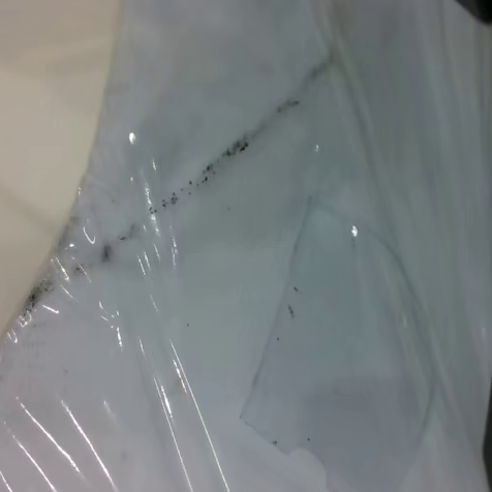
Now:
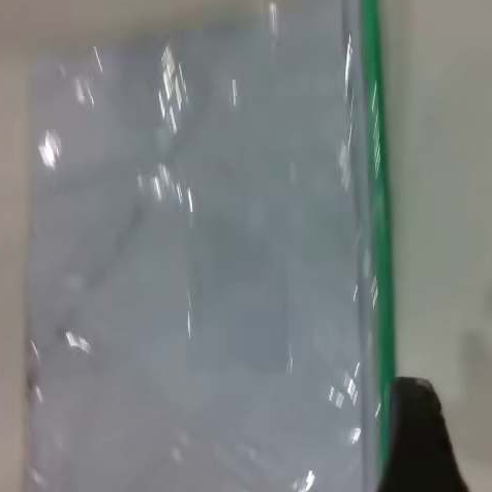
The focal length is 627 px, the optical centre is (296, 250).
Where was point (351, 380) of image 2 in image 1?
out of view
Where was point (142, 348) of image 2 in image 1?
[185, 457]
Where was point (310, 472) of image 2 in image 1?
out of view
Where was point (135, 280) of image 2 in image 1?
[210, 353]
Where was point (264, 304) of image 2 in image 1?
[387, 454]
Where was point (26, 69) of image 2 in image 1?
[153, 16]
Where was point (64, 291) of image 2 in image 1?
[97, 332]
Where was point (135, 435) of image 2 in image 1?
out of view
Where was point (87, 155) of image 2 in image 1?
[200, 158]
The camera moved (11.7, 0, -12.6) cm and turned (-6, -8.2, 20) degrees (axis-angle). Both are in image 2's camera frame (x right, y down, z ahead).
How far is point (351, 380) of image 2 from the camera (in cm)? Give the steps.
Match in image 1: out of view, so can't triangulate
Depth by eye ≈ 37.2 cm
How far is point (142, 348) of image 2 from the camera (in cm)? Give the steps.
Match in image 1: (185, 457)
Lens distortion: small
Without the rotation = (185, 457) rotated by (6, 8.2, -20) degrees = (339, 395)
Shift in x = 339 - 142 = 197 px
Pixels from centre = 339 - 296 = 43 px
Depth = (focal length × move right - pixels from centre × move ahead) / shift = (627 × 11.7 - 43 × (-12.6)) / 197 = (7335.9 - (-541.8)) / 197 = 7877.7 / 197 = 40.0 cm
